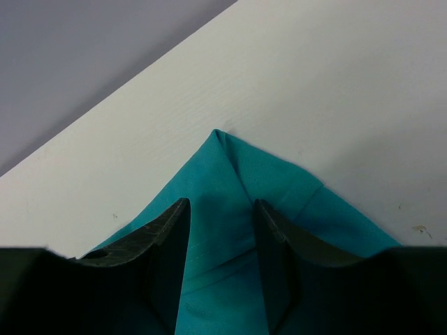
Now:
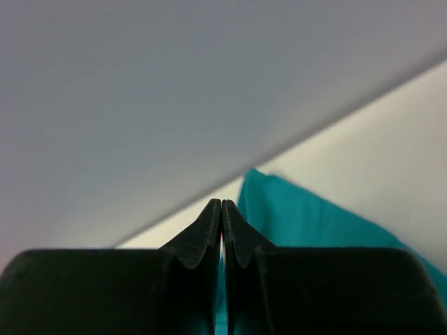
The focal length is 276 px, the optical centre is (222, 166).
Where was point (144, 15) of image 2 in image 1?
out of view
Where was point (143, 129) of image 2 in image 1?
out of view
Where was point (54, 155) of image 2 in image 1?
out of view
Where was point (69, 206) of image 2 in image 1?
out of view
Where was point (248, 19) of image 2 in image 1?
out of view
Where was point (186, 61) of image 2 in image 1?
out of view
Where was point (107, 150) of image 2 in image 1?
out of view
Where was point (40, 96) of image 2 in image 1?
out of view
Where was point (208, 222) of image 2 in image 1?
on the gripper
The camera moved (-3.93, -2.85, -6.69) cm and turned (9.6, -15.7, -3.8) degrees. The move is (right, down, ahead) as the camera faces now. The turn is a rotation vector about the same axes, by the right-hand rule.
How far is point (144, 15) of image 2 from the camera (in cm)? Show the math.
Match in image 1: out of view, so can't triangulate
Depth ≈ 15.6 cm
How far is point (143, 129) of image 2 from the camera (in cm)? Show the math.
Match in image 1: out of view, so can't triangulate
Depth ≈ 23.3 cm
